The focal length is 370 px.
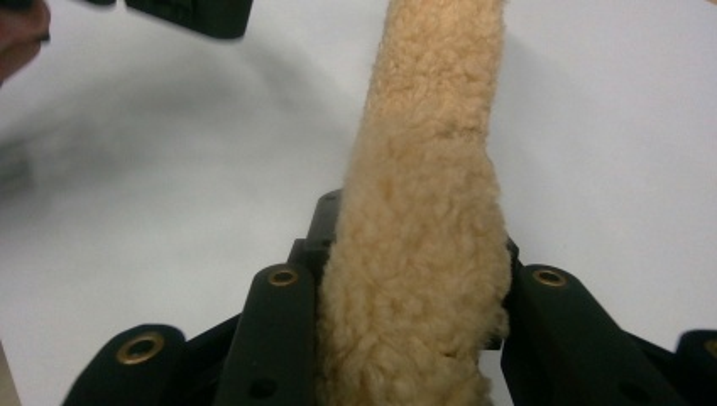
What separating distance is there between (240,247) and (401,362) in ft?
0.487

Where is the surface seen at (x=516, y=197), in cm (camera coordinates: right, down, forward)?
(9.0, -0.4, 20.6)

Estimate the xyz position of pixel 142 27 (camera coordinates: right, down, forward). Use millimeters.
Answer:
(-163, -134, 277)

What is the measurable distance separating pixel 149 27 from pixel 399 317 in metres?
0.310

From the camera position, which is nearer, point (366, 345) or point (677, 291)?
point (366, 345)

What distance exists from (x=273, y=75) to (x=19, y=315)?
194mm

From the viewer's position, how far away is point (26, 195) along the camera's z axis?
21.0 centimetres

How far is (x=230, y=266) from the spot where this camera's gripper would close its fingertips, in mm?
108

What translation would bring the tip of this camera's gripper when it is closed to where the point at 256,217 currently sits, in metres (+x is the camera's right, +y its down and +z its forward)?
(-0.064, -0.001, 0.088)

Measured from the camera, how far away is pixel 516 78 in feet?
0.816

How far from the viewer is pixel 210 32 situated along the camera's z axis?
0.133 m

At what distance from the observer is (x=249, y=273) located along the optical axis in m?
0.186

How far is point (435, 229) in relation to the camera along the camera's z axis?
6.8 cm

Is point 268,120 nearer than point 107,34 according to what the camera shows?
Yes

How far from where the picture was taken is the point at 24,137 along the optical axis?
0.752 ft

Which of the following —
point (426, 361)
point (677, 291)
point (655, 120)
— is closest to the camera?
point (426, 361)

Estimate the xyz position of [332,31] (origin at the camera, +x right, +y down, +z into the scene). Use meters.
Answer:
(-0.019, -0.130, 0.275)

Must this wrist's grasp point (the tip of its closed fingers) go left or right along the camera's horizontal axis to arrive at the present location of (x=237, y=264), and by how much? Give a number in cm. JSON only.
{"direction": "left", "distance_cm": 7.0}

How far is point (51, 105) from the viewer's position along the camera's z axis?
24.2 cm

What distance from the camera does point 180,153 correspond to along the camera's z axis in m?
0.222

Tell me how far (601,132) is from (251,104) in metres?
0.222

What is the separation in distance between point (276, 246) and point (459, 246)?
0.140 m

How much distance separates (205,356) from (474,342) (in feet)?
0.160

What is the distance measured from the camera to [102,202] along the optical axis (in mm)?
207

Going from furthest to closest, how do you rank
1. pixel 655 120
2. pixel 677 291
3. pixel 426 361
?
pixel 655 120, pixel 677 291, pixel 426 361

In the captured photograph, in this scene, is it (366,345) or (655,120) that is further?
(655,120)

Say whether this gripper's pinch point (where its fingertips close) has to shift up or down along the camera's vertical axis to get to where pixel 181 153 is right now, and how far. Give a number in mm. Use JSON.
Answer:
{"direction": "up", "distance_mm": 39}
